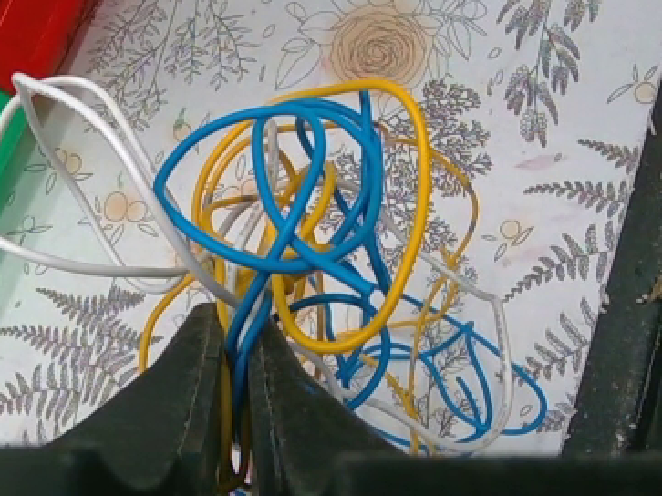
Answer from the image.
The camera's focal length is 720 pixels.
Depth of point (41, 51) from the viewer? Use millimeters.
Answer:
Somewhere near 279 mm.
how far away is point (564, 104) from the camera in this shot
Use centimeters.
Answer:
About 29.0 cm.
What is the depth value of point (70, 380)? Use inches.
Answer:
Somewhere near 11.5 in.
